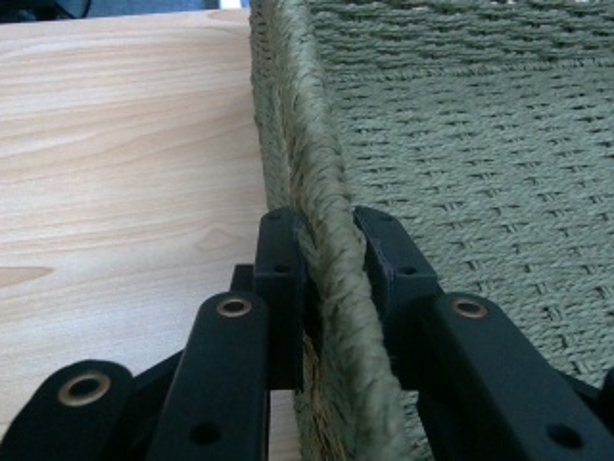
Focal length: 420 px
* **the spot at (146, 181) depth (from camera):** 20.7 centimeters
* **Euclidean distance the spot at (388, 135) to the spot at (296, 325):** 16.8 centimeters
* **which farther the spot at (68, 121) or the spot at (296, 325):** the spot at (68, 121)
